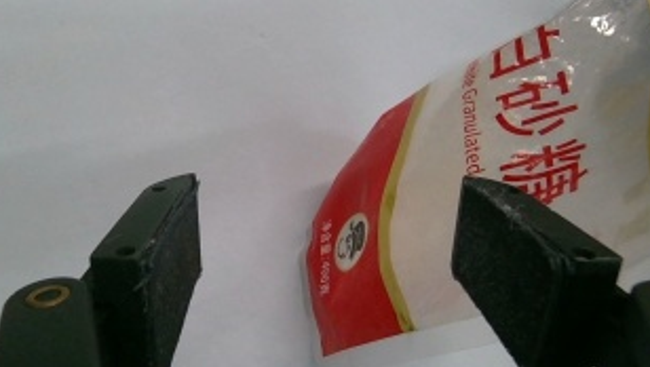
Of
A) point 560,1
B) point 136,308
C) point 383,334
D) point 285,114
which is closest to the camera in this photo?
point 136,308

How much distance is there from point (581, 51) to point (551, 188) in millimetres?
48

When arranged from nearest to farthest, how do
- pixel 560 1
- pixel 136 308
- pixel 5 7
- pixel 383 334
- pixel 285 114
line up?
pixel 136 308, pixel 383 334, pixel 5 7, pixel 285 114, pixel 560 1

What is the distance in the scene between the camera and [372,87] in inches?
11.07

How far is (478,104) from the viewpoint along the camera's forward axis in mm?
161

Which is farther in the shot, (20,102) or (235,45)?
(235,45)

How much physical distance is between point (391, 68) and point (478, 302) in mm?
224

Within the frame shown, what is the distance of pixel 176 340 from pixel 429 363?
16.3cm

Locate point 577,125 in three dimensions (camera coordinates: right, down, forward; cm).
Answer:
(7.0, -1.6, 13.4)

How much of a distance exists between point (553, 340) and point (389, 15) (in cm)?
28.4

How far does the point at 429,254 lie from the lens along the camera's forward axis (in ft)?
0.466

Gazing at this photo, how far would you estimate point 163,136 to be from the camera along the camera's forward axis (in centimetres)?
19.1

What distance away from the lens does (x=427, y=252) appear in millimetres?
143

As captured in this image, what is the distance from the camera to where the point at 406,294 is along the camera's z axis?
0.142 meters

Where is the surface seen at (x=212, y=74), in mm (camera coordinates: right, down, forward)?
(-55, -52, 219)

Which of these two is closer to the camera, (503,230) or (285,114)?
(503,230)

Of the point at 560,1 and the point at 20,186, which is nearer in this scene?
the point at 20,186

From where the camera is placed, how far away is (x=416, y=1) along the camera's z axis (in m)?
0.351

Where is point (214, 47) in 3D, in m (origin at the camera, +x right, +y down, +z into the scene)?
(-0.056, -0.068, 0.227)

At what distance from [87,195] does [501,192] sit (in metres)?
0.141

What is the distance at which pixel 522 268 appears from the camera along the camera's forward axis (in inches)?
3.24

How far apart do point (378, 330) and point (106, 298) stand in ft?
0.319

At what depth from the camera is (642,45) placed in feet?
0.444
